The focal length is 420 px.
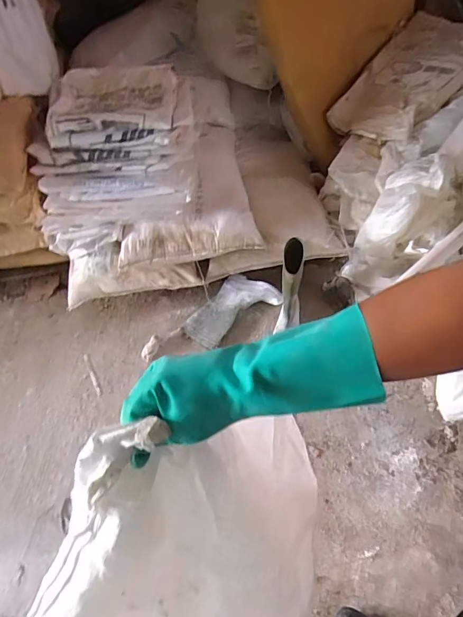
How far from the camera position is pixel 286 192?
1.749 meters

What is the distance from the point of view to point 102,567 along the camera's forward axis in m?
0.437

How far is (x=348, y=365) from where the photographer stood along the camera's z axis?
35.3cm

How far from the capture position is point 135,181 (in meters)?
1.488

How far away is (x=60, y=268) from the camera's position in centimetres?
193.5

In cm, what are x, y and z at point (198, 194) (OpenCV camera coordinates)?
(-12.5, -43.2, 157.9)

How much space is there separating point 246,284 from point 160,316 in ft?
1.230

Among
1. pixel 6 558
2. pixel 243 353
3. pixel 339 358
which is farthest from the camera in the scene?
pixel 6 558

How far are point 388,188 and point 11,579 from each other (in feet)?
5.655

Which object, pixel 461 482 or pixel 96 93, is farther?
pixel 96 93

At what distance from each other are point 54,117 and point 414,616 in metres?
1.826

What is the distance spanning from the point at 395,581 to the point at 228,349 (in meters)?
1.094

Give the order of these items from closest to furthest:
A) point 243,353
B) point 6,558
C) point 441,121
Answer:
point 243,353 → point 6,558 → point 441,121

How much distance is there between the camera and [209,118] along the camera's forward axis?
1.983 meters

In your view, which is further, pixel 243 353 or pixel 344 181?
pixel 344 181

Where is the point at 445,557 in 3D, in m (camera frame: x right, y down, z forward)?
(0.582, 0.678, 1.139)

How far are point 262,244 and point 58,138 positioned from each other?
81.2cm

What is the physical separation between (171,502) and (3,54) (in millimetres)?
1667

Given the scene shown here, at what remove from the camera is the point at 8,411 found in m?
1.541

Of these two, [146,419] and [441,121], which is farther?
[441,121]

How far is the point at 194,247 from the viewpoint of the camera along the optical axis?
1580mm

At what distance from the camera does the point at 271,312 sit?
168.2cm

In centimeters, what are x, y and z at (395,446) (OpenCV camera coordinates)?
(52.5, 44.2, 133.8)
